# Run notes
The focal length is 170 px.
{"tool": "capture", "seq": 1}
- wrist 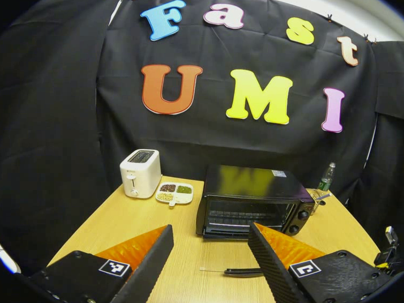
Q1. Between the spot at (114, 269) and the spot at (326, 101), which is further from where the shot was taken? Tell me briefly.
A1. I think the spot at (326, 101).

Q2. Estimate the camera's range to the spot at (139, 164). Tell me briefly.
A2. Maybe 583 millimeters.

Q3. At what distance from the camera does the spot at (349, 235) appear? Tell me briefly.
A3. Depth: 381 millimeters.

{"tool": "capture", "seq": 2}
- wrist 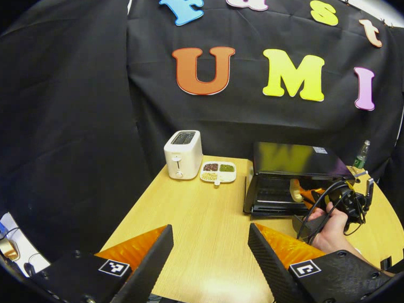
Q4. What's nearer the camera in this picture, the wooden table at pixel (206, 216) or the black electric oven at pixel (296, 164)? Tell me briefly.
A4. Closer: the black electric oven

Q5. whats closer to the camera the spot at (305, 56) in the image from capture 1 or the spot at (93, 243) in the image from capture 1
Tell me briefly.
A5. The spot at (93, 243) in the image from capture 1, by the look of it.

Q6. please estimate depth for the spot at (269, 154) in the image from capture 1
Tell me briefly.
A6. 830 millimeters or so.

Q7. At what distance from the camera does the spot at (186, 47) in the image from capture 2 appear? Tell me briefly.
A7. It's 695 millimeters away.

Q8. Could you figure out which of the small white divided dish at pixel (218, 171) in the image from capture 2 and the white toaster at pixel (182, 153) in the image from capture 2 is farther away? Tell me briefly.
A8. The small white divided dish is the farther one.

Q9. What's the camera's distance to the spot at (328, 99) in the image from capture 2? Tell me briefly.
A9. 665 millimeters, roughly.

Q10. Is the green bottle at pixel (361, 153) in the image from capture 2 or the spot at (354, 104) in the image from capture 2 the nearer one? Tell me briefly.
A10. The green bottle at pixel (361, 153) in the image from capture 2 is nearer.

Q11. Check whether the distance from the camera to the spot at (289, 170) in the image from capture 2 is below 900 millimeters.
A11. yes

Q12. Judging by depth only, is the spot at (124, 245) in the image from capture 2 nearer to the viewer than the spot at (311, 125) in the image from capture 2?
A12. yes

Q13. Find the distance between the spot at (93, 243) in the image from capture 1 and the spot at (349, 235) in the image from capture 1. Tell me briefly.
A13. Around 877 millimeters, point to point.

